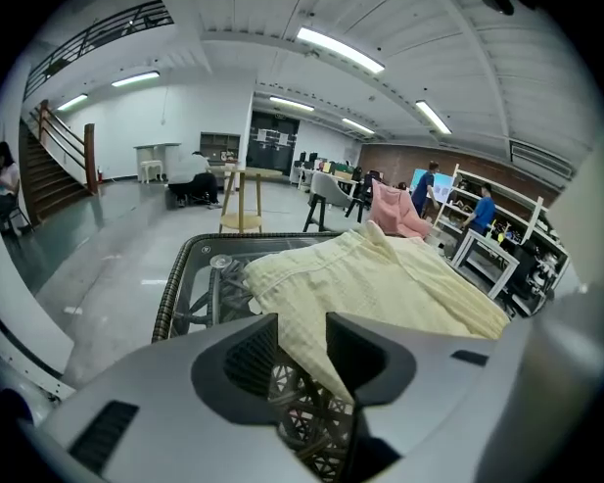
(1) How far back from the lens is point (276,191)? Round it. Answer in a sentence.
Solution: The distance from the camera to point (276,191) is 3.9 meters.
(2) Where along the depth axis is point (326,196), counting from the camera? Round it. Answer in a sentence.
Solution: Point (326,196) sits 1.3 meters from the camera.
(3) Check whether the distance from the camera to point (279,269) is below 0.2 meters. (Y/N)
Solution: Y
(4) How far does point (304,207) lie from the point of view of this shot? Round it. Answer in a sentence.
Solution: The depth of point (304,207) is 3.1 meters.
